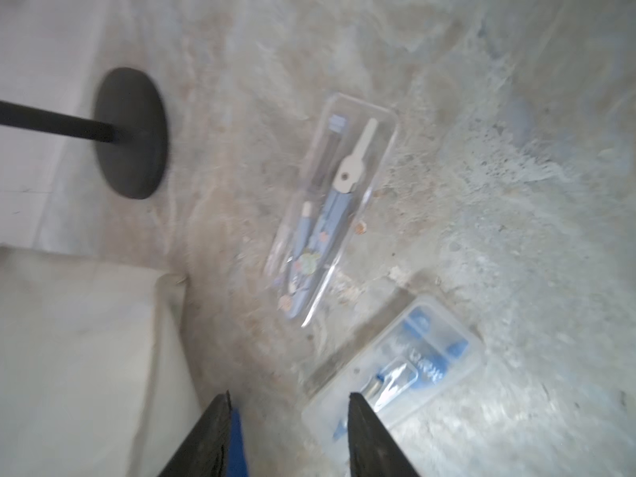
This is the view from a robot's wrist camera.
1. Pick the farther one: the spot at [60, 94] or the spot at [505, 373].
The farther one is the spot at [60, 94].
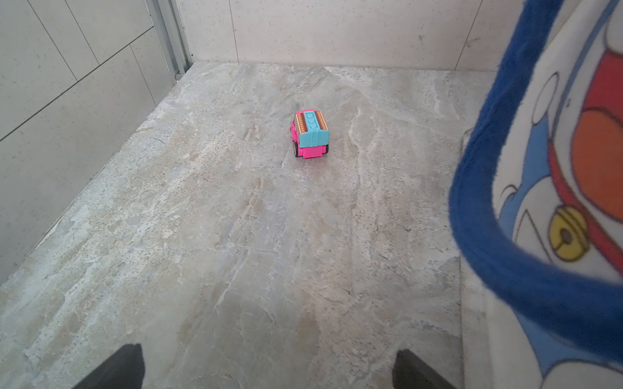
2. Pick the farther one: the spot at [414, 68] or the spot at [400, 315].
The farther one is the spot at [414, 68].
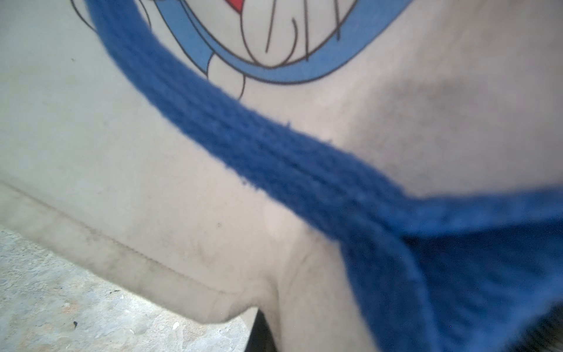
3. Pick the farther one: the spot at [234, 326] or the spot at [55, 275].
The farther one is the spot at [234, 326].
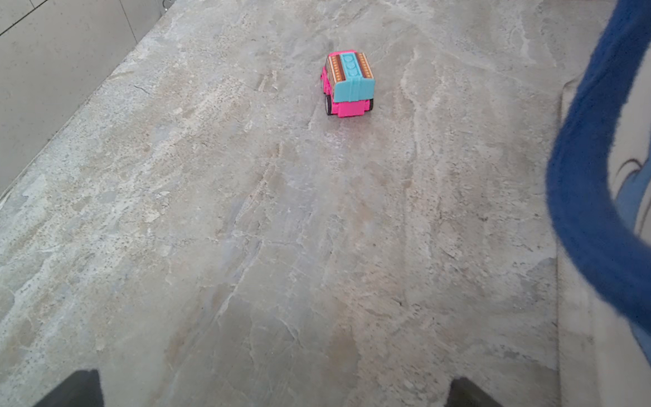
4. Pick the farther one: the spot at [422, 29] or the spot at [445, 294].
The farther one is the spot at [422, 29].
